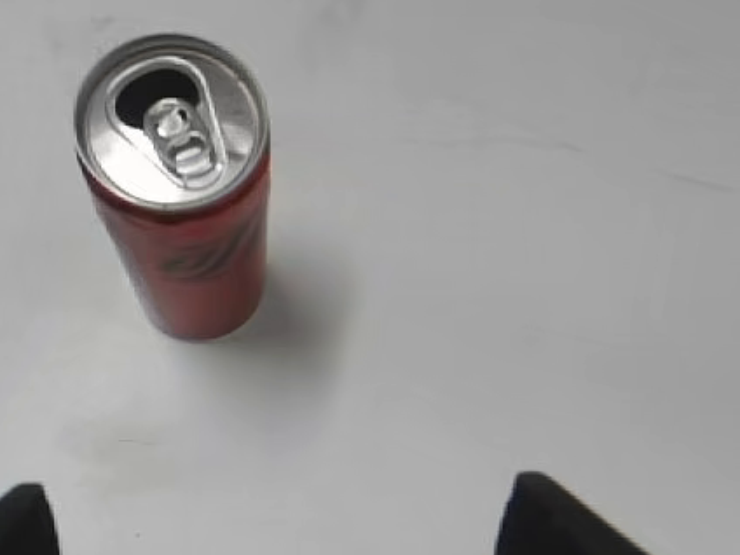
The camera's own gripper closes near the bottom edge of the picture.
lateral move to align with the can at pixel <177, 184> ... left by 1 inch
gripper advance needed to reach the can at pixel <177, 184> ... 5 inches
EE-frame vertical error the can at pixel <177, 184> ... up by 1 inch
